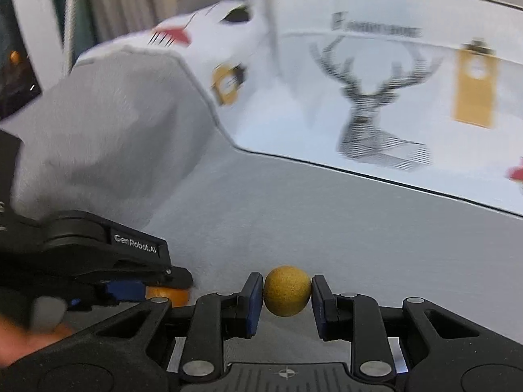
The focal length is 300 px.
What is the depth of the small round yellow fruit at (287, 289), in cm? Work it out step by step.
Physical size ≈ 2.5 cm
Endpoints: (287, 265), (287, 317)
Size in the image = 317 − 265 = 52 px
Distance = focal length × physical size / size in the image = 300 × 2.5 / 52 = 14.4 cm
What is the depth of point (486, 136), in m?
0.335
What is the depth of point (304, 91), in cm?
45.0
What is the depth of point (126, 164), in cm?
28.6
